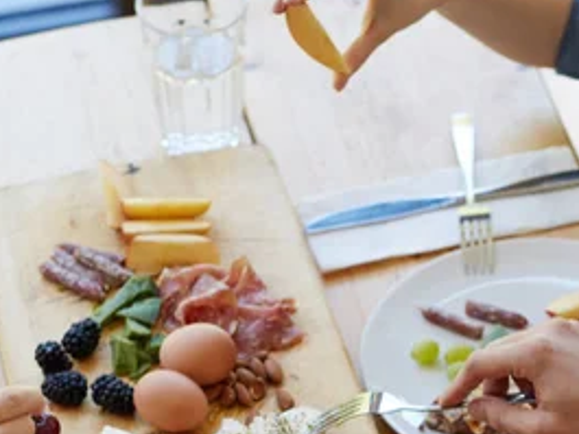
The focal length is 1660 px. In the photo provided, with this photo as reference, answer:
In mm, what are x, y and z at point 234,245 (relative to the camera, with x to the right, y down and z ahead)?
(-69, 36, 2108)

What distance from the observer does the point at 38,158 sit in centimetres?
232

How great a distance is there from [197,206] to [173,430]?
0.38 meters

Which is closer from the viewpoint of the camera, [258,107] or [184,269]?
[184,269]

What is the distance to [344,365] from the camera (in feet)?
6.34

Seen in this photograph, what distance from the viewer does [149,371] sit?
1909 millimetres

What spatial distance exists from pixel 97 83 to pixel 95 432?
76cm

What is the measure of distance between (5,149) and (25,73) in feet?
0.62

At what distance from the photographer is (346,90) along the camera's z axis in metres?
2.43

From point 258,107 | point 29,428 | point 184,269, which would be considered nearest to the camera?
point 29,428

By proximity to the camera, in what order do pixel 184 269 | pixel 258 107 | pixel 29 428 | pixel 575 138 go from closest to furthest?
pixel 29 428 → pixel 184 269 → pixel 258 107 → pixel 575 138

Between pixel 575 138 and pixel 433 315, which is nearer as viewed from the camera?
pixel 433 315

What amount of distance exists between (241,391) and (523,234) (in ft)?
1.67

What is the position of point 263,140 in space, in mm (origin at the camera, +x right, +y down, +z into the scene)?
(-37, -108, 2349)

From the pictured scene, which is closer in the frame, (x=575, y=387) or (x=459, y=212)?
(x=575, y=387)

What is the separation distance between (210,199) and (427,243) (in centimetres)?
29

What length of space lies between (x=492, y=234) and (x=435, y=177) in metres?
0.14

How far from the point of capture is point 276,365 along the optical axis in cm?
191

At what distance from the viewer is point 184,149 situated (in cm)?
233

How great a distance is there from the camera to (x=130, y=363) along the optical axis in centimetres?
192

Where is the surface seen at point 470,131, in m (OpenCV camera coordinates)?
(0.25, -0.12, 2.32)

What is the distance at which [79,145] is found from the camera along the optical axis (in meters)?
2.35

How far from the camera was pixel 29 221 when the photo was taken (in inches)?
84.1
